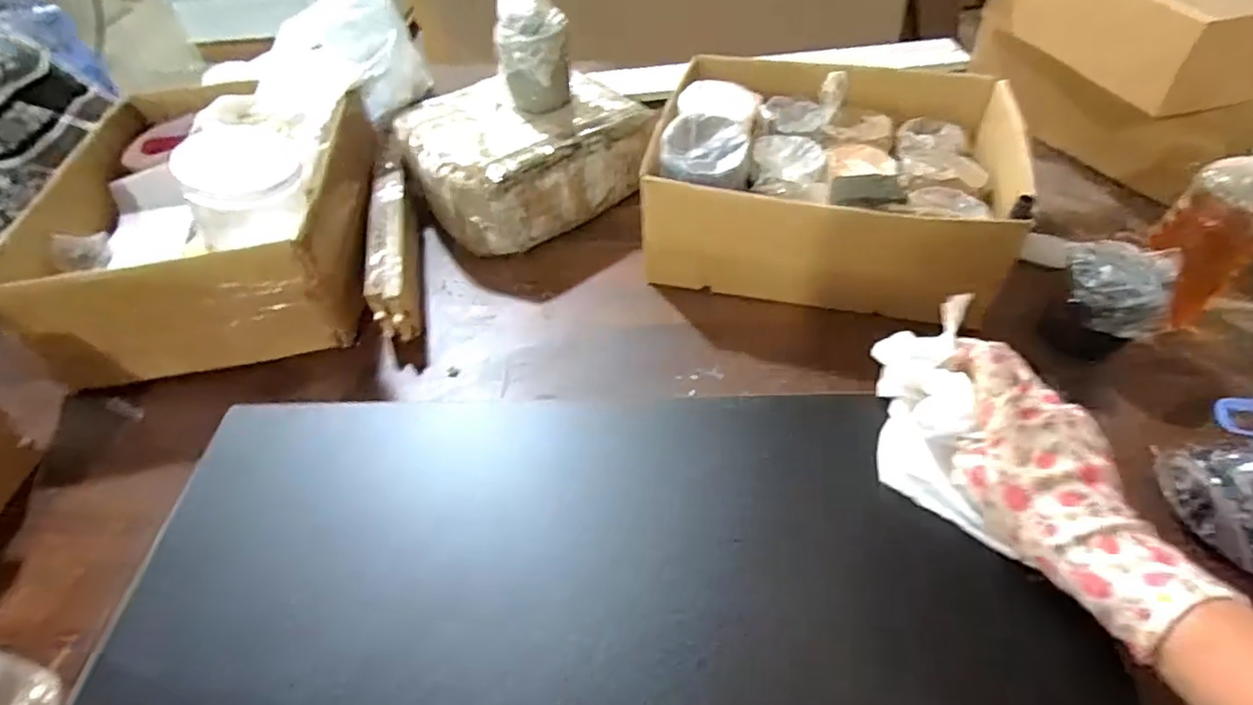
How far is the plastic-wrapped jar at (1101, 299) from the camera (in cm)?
52.3
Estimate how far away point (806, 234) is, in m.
0.55
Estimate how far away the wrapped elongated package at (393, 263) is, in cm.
62.8
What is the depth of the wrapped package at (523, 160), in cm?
67.8
